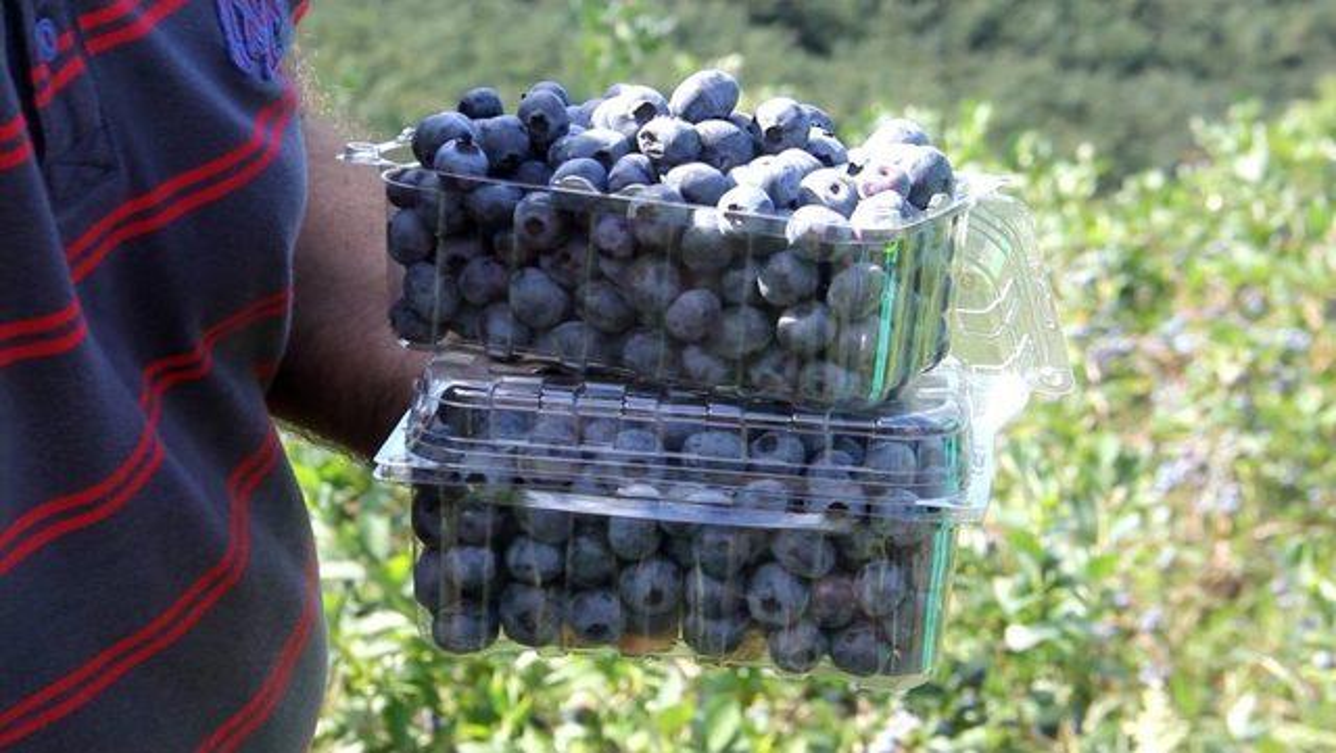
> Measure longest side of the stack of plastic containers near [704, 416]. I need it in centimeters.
20.3 centimeters
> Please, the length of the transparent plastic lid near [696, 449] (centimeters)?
18.6 centimeters
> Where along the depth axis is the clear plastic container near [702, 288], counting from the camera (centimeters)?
102.5 centimeters
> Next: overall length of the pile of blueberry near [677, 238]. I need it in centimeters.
17.0 centimeters
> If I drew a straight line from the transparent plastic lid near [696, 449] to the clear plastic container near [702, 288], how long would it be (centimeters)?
5.4 centimeters
